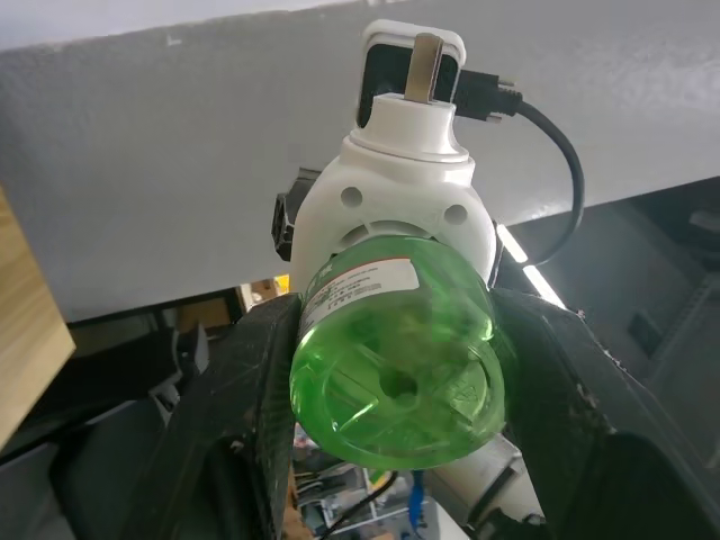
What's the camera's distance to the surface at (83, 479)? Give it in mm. 847 mm.
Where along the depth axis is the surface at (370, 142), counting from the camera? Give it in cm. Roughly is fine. 11 cm.
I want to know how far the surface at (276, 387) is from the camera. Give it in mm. 71 mm.
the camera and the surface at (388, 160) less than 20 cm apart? Yes.
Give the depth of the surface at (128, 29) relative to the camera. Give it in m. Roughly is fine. 0.47 m.
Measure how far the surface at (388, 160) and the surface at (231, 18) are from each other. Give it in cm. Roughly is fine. 48 cm.
